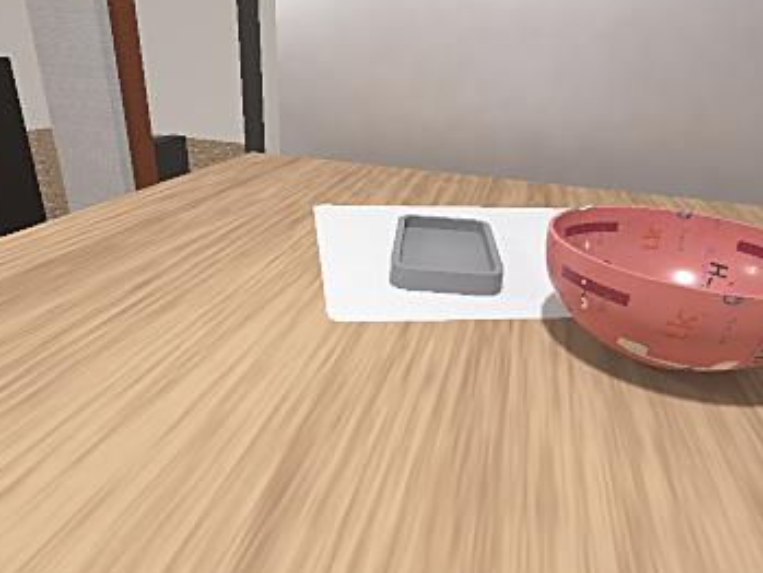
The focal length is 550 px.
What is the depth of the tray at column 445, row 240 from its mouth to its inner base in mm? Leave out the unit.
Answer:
11
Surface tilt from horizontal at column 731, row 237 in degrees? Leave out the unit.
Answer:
85
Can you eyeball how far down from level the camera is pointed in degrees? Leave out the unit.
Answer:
23
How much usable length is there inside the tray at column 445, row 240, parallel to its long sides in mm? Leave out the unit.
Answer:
134
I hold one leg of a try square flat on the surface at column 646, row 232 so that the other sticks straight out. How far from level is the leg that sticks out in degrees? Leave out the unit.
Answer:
11
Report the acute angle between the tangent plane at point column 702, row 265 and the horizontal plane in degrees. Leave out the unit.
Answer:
61
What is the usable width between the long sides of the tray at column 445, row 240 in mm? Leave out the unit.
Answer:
74
